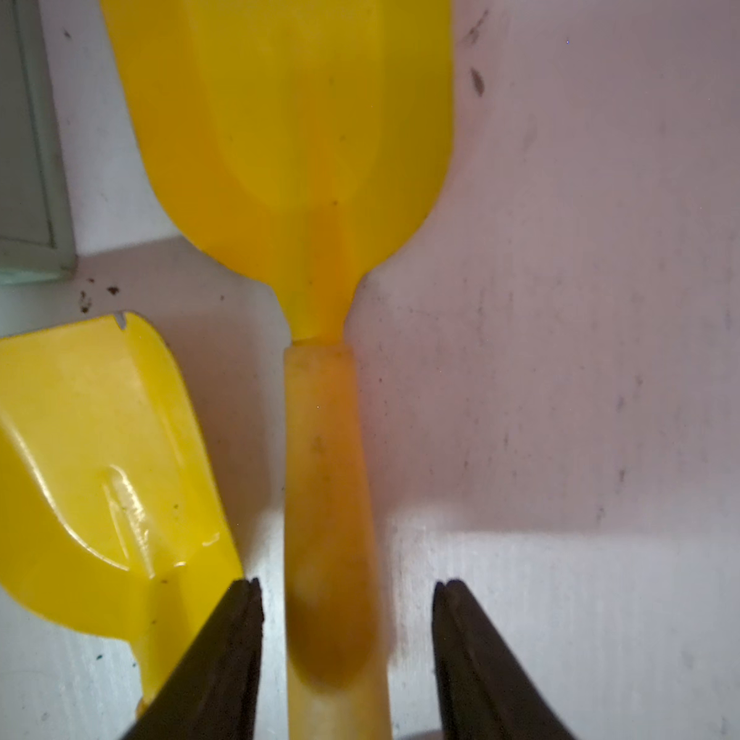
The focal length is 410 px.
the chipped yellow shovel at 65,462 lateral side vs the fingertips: Left
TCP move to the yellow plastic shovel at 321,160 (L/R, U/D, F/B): 0 inches to the left / 3 inches up / 2 inches forward
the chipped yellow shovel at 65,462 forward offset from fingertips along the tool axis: 1 inch
